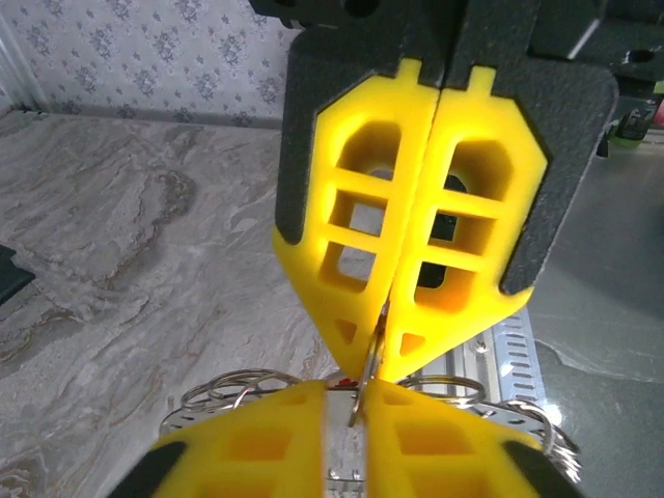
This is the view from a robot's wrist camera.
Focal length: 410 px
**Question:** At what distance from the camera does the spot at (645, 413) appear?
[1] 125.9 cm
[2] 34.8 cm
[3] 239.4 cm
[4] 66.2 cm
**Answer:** 2

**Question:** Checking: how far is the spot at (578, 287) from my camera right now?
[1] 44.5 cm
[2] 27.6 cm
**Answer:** 1

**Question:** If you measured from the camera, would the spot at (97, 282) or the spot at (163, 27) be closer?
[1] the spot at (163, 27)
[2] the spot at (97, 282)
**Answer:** 2

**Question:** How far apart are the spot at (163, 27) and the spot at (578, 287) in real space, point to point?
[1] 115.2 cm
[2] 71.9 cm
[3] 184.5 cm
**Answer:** 2

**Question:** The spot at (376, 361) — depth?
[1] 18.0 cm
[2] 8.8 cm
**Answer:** 2

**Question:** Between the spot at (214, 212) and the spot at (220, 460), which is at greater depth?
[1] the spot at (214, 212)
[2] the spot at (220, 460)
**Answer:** 1

